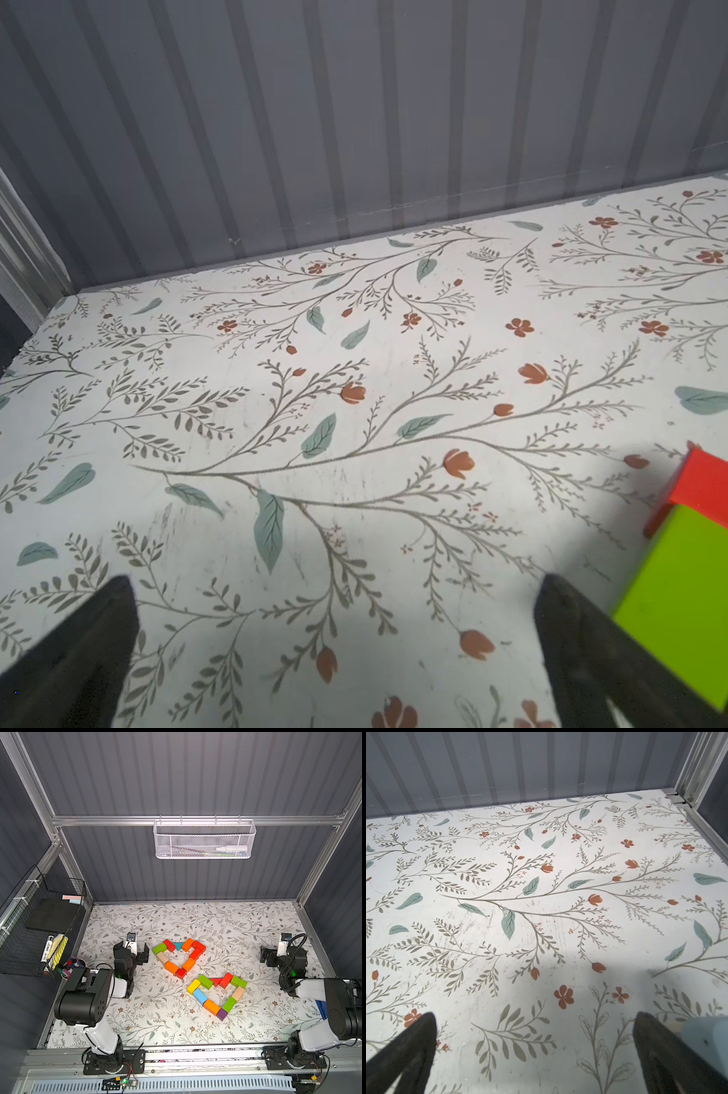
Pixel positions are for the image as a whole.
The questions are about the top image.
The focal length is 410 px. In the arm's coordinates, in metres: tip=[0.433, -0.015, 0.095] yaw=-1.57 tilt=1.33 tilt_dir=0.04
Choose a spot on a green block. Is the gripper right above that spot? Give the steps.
Green block: pixel (691, 600)
Where the gripper would land: (369, 692)
Gap right in the image ≈ 0.104 m
Gap up in the image ≈ 0.011 m
Image right, in the arm's axes = (cos(yaw), sin(yaw)) = (cos(-1.57), sin(-1.57)) = (0.001, -1.000)
Image up, in the arm's axes = (-sin(yaw), cos(yaw)) = (1.000, 0.001)
Move = gap right × image right + gap up × image up = 0.104 × (0.001, -1.000) + 0.011 × (1.000, 0.001) = (0.011, -0.104) m
Target = tip + move = (0.433, -0.015) + (0.011, -0.104) = (0.444, -0.119) m
Distance to move = √(0.011² + (-0.104)²) = 0.105 m
Lined up (within 0.02 m)? 0.105 ≥ 0.02, so no
